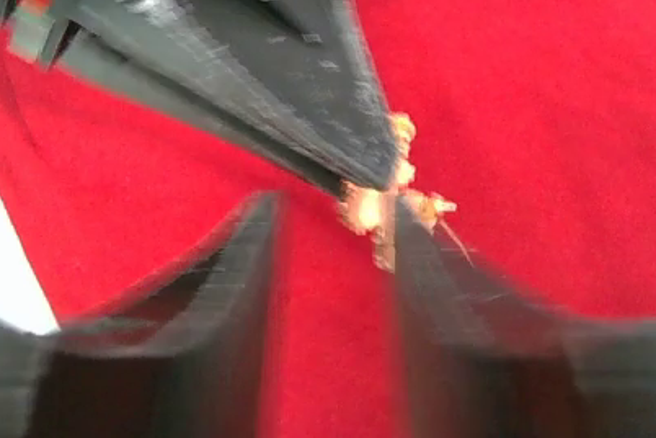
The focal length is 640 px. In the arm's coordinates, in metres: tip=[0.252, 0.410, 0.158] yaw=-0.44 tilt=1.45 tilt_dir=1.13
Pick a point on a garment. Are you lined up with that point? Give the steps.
Garment: pixel (607, 7)
Spot straight below the gripper: (343, 350)
Gap right in the picture ~ 0.145 m
Gap up in the picture ~ 0.176 m
Picture right, in the arm's axes = (cos(yaw), sin(yaw)) = (cos(-0.44), sin(-0.44)) = (0.905, -0.426)
Picture up, in the arm's axes = (-sin(yaw), cos(yaw)) = (0.426, 0.905)
Move = gap right * picture right + gap up * picture up = 0.145 * (0.905, -0.426) + 0.176 * (0.426, 0.905) = (0.206, 0.098) m
New position = tip + move = (0.252, 0.410) + (0.206, 0.098) = (0.458, 0.508) m
Distance to move = sqrt(0.206**2 + 0.098**2) = 0.228 m
Lined up (within 0.02 m)? 0.228 >= 0.02, so no
